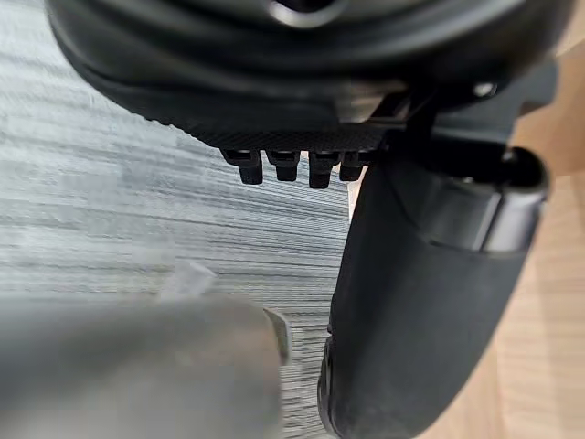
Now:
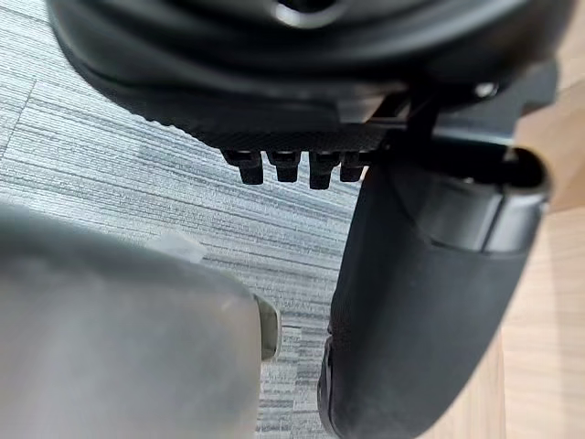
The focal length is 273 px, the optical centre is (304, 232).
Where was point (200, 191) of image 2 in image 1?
[188, 207]
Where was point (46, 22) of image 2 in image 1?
[9, 53]
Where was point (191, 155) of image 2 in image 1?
[176, 172]
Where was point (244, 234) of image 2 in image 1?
[236, 243]
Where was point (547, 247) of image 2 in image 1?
hidden
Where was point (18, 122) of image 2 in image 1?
out of view
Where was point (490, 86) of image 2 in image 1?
on the gripper
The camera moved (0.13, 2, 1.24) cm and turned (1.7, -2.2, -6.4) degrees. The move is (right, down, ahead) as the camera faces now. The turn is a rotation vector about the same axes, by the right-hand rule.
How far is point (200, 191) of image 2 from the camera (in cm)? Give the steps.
Match in image 1: (188, 207)
Lens distortion: small
With the camera's turn undone = (188, 207) rotated by (-1.7, 2.2, 6.4) degrees = (203, 203)
Parallax in y = 203 - 191 = 12 px
Pixels from centre = 203 - 232 = -29 px
Depth = (focal length * move down - pixels from centre * move ahead) / parallax = (273 * 2 - (-29) * 1.24) / 12 = (546 - (-35.96)) / 12 = 581.96 / 12 = 48.5 cm
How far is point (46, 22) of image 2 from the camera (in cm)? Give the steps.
Match in image 1: (9, 53)
Lens distortion: too large to triangulate
Depth: about 42.1 cm
